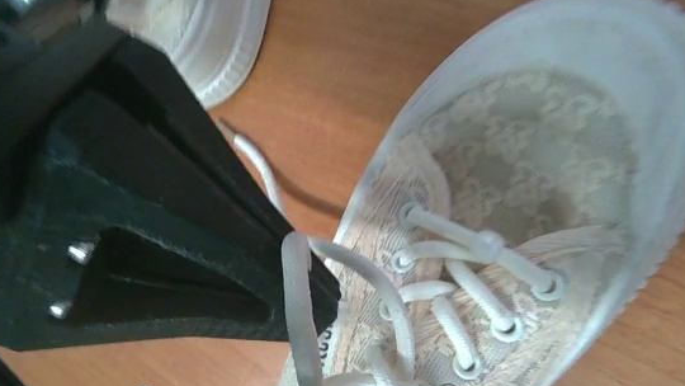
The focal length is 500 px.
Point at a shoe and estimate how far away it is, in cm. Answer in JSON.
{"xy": [521, 198], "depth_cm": 16.1}
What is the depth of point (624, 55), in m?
0.131
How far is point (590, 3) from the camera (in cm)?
13.8
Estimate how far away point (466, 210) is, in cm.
17.0
